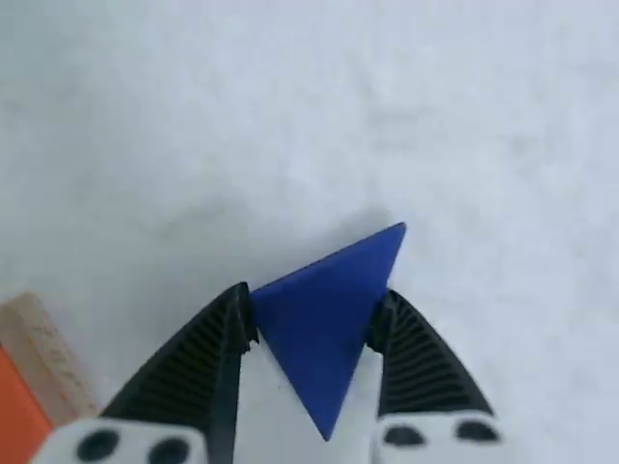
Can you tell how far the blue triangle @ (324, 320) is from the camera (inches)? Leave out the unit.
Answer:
5.0
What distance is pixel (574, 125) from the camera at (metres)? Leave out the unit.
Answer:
0.117
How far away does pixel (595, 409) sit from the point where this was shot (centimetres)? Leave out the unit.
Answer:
14.0
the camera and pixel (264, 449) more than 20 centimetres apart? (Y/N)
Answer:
N.
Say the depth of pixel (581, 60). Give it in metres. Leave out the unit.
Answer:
0.112
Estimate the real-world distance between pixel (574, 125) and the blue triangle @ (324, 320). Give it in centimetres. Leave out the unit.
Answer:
8.6
